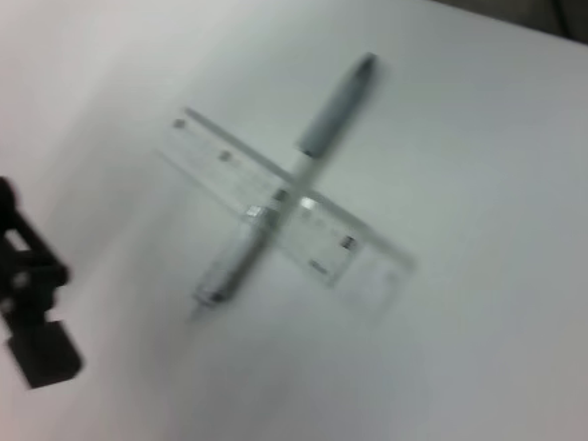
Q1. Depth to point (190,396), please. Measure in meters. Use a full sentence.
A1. From where the picture was taken, point (190,396) is about 0.375 m away.

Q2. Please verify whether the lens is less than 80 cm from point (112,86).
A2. Yes

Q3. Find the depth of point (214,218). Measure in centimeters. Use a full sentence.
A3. The range from the camera to point (214,218) is 40.5 cm.

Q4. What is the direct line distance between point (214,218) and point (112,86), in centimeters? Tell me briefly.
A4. Straight-line distance, point (214,218) to point (112,86): 13.5 cm.

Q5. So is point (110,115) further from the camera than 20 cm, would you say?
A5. Yes

